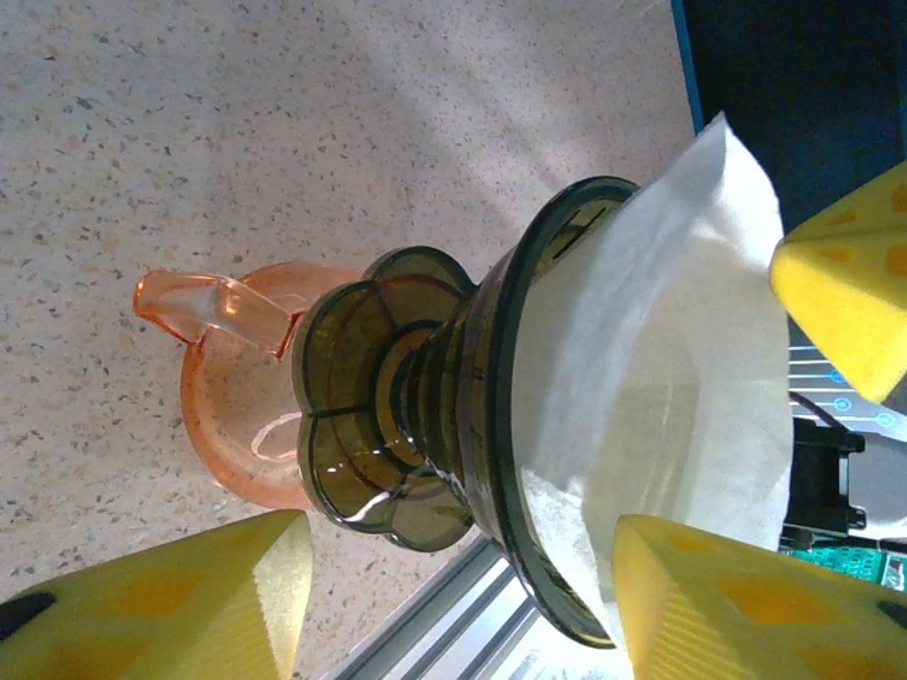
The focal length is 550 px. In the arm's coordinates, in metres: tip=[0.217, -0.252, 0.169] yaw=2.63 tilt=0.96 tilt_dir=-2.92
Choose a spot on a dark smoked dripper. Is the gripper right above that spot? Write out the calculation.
Dark smoked dripper: pixel (425, 397)
Where the gripper would land: (150, 462)
Error right in the image ≈ 0.025 m
Error up in the image ≈ 0.024 m
Image right, in the arm's axes = (cos(yaw), sin(yaw)) = (cos(2.63), sin(2.63)) = (-0.872, 0.490)
Image up, in the arm's axes = (-sin(yaw), cos(yaw)) = (-0.490, -0.872)
Move = error right × image right + error up × image up = 0.025 × (-0.872, 0.490) + 0.024 × (-0.490, -0.872) = (-0.034, -0.009) m
New position = tip + move = (0.217, -0.252) + (-0.034, -0.009) = (0.183, -0.261) m
Distance to move = √((-0.034)² + (-0.009)²) = 0.035 m
Lined up (within 0.02 m)? 0.035 ≥ 0.02, so no
